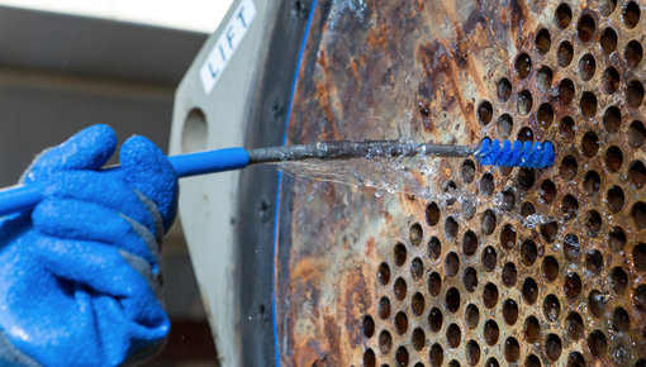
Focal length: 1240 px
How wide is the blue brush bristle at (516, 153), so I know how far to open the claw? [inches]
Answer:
0.7
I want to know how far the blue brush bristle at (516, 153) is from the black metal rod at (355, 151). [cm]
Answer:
12.8
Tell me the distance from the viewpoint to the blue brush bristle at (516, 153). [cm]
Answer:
88.3
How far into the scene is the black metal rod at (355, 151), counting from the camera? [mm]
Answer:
942
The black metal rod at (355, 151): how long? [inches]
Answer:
6.6
